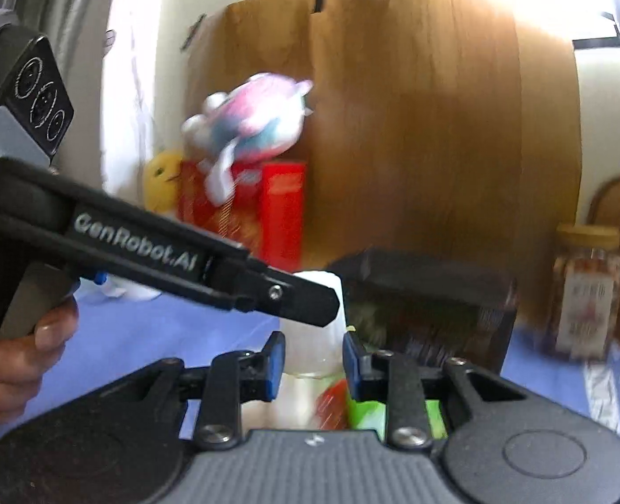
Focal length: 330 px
From this vantage point, how far off is the spot at (x=173, y=200)? Measure in millimetres. Just the number.
547
How far away from the viewer does the spot at (x=432, y=165) sit? Measure in millimetres. Just the number.
419
From the camera's point of view, which is nearer: the spot at (x=474, y=122) or the spot at (x=556, y=241)?
spot at (x=556, y=241)
Find the distance between the spot at (x=393, y=366) and the spot at (x=173, y=200). Measure in millimetres. Just the number.
545
Judging from the image, how far is the spot at (x=556, y=241) from the spot at (x=474, y=122)? Measure in millimetres. Just the number.
184
